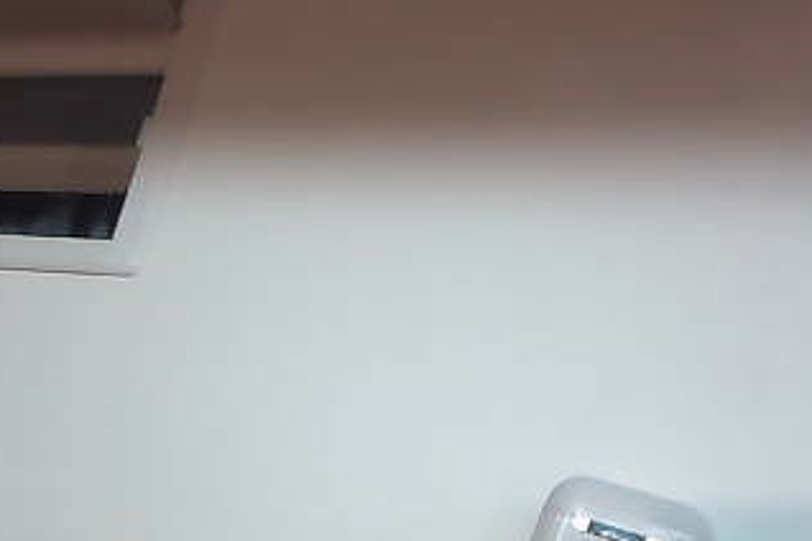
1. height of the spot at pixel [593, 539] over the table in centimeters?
1.6
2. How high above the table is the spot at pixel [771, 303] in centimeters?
0.0
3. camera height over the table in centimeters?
30.4
